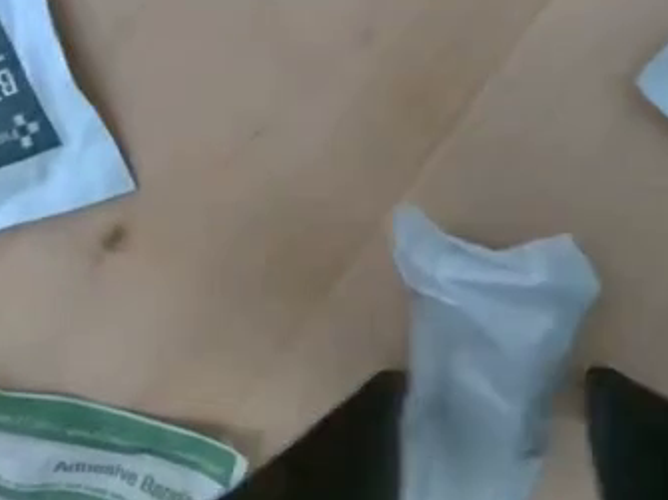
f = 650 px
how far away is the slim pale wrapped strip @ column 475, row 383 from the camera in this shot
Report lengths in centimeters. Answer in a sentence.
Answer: In camera coordinates, the slim pale wrapped strip @ column 475, row 383 has a depth of 9.9 centimeters.
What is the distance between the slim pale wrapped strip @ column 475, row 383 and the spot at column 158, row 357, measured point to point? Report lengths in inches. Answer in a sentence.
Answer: Measured in 3D, the distance from the slim pale wrapped strip @ column 475, row 383 to the spot at column 158, row 357 is 2.1 inches.
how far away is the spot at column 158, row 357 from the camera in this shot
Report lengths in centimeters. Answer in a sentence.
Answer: In camera coordinates, the spot at column 158, row 357 has a depth of 11.4 centimeters.
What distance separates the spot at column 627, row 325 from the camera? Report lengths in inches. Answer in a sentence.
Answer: From the viewpoint of this photo, the spot at column 627, row 325 is 3.9 inches away.
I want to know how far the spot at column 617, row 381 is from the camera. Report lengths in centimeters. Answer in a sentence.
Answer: From the viewpoint of this photo, the spot at column 617, row 381 is 9.2 centimeters away.
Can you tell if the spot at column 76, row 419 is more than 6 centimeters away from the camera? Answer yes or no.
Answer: yes
